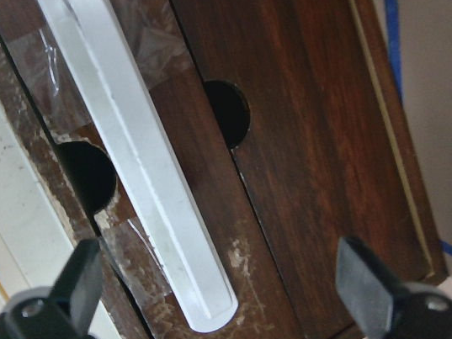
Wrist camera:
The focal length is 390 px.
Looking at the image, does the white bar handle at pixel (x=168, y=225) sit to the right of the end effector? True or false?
false
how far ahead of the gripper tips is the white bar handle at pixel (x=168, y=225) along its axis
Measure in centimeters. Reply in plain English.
Roughly 1.1 cm ahead of the tips.
